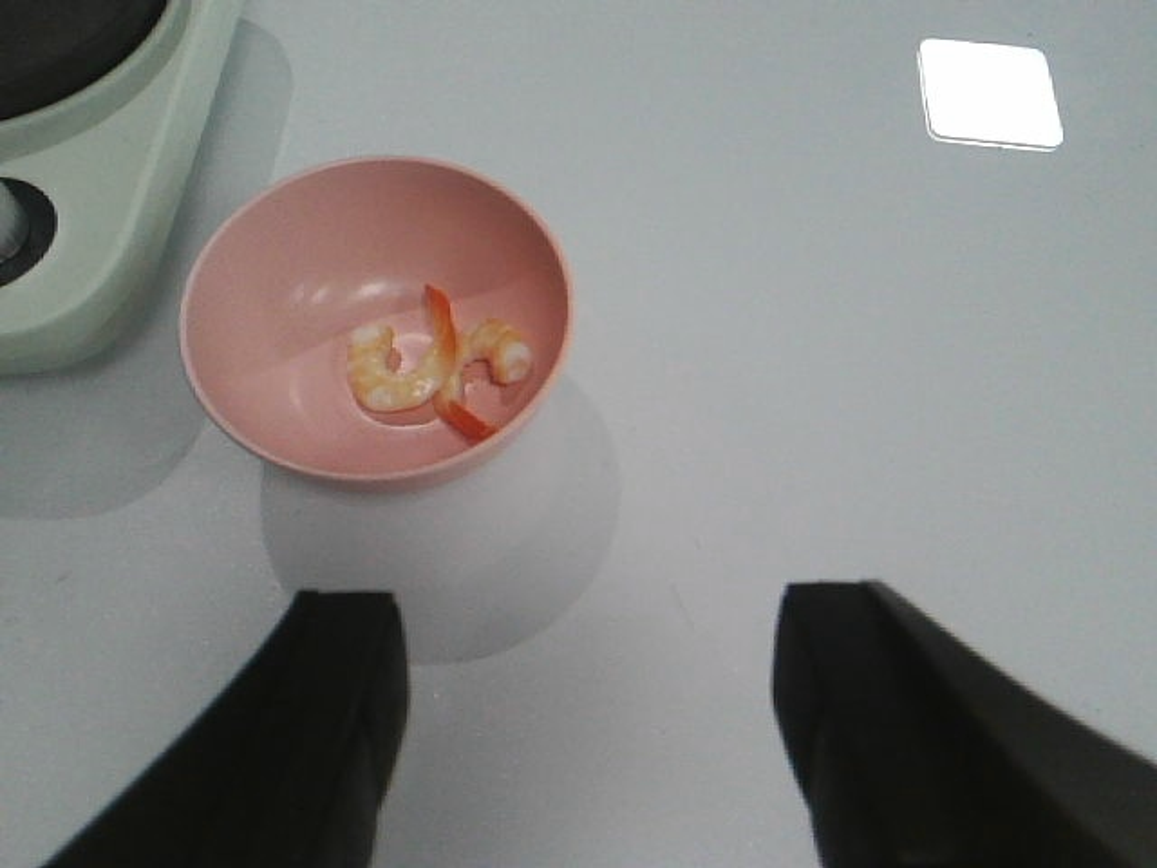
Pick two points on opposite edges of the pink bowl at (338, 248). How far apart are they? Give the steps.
Physical span ≈ 13.1 cm
Edges: (181, 322), (570, 322)
Apparent span = 570 − 181 = 389 px
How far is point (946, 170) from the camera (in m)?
0.44
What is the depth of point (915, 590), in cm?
33.7
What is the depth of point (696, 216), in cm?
41.4
